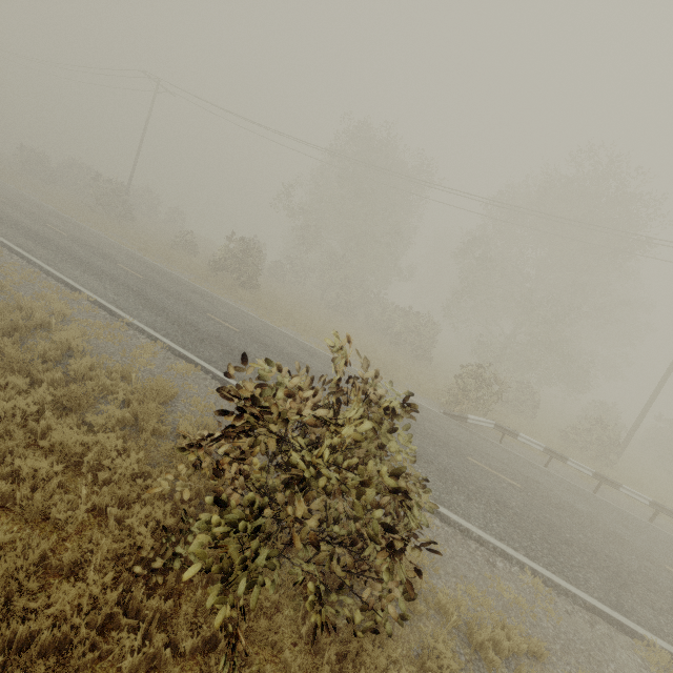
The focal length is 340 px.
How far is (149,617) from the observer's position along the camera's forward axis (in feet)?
12.7

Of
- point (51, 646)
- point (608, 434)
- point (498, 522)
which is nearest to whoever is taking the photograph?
point (51, 646)

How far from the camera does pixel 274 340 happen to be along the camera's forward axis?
1499 centimetres

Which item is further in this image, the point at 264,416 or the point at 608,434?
the point at 608,434

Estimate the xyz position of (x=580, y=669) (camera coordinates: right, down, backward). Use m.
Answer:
(4.09, 5.57, -5.63)

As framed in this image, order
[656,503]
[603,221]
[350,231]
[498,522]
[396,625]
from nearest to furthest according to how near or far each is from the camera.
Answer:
[396,625]
[498,522]
[656,503]
[603,221]
[350,231]

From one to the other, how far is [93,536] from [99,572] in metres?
0.54

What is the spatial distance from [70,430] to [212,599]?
4269 mm

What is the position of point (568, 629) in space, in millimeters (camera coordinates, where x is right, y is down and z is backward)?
(4374, 5524, -6348)

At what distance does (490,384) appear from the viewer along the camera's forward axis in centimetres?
1571

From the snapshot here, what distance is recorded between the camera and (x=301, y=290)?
1339 inches

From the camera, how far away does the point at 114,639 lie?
12.4ft

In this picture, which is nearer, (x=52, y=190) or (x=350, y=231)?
(x=350, y=231)

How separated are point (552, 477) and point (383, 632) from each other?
11.1 m

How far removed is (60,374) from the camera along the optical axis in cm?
695

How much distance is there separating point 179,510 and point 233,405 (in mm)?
3864

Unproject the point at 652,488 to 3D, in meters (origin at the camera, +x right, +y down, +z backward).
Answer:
(15.96, 7.68, -17.00)

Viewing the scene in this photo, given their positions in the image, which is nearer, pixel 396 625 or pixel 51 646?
pixel 51 646

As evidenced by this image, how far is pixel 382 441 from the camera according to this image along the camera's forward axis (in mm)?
4484

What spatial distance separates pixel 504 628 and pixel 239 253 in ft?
73.7

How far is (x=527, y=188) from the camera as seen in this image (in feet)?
92.4
